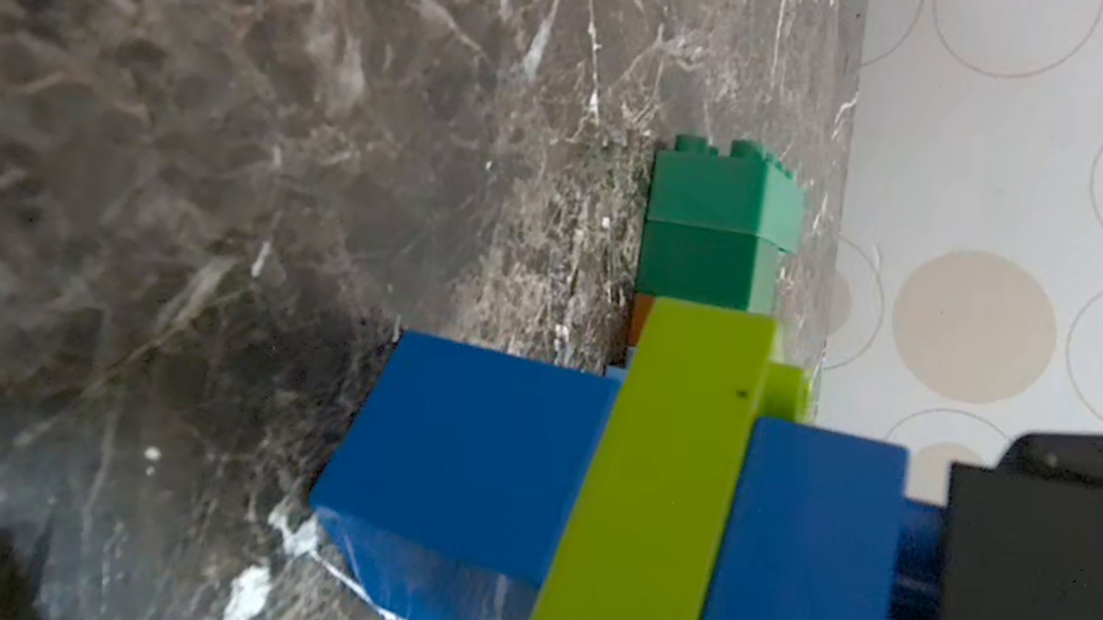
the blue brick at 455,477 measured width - 4 cm
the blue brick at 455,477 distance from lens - 13 cm
